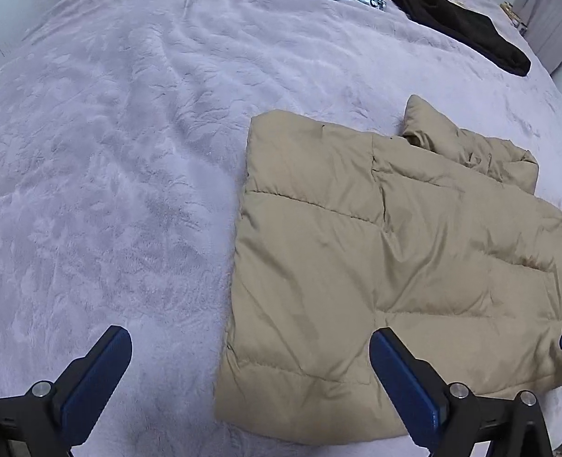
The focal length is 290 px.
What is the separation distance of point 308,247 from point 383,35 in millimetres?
505

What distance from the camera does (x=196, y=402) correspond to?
0.608 feet

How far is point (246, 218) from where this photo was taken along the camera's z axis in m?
0.201

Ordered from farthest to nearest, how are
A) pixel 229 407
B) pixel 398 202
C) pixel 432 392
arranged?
pixel 398 202 > pixel 229 407 > pixel 432 392

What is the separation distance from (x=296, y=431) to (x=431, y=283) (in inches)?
5.77

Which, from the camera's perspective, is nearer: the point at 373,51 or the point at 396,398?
the point at 396,398

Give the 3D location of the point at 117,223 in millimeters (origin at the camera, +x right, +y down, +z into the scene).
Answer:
(-156, -7, 241)

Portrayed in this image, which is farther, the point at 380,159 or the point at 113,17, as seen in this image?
the point at 113,17

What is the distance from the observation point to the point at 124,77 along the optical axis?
1.031 ft

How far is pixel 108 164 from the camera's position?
10.53 inches

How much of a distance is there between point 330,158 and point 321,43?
0.974 ft

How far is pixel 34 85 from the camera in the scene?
0.289 metres

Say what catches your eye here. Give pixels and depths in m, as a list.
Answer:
- folded tan puffer jacket (398, 272): 0.199 m
- lilac bedspread (84, 188): 0.250 m

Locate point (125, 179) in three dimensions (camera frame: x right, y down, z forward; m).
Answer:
(-0.161, -0.054, 0.263)

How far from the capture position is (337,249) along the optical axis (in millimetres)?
197

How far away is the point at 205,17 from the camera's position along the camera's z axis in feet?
1.275

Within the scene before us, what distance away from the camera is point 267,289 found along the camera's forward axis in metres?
0.181

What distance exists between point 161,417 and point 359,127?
14.68 inches
